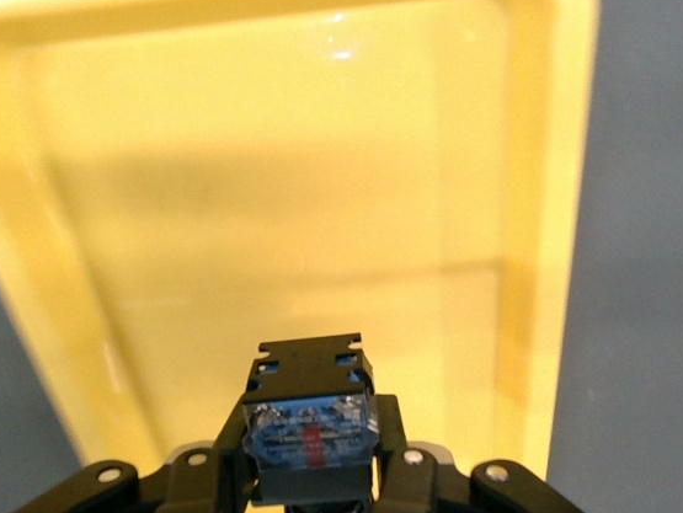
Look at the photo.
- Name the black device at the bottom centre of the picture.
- A robot gripper
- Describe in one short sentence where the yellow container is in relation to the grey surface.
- The yellow container is on the grey surface.
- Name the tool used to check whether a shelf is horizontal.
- A spirit level
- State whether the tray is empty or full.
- Empty
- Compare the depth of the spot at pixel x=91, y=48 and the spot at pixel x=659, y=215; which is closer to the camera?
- the spot at pixel x=91, y=48
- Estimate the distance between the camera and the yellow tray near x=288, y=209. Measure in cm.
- 23.6 cm
